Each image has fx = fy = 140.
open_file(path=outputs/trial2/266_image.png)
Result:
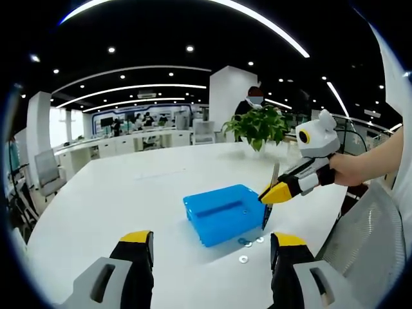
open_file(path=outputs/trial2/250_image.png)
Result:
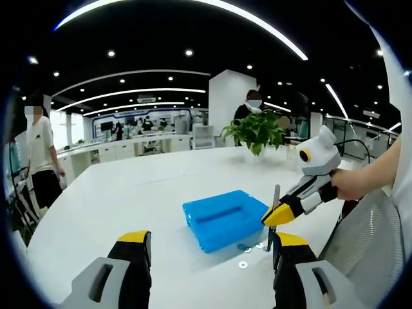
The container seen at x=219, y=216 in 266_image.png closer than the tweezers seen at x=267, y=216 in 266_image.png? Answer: no
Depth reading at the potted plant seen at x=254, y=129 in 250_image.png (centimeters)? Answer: About 69.3 cm from the camera.
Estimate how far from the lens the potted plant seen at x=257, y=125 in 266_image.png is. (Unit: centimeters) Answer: I'd say 67.3 cm.
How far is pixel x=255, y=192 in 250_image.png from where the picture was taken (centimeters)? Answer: I'd estimate 46.1 cm.
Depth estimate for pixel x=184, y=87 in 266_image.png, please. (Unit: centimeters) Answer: It's 448.7 cm away.
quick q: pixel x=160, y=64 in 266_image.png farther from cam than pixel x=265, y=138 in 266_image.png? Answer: yes
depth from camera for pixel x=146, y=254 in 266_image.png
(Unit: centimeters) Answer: About 6.8 cm from the camera.
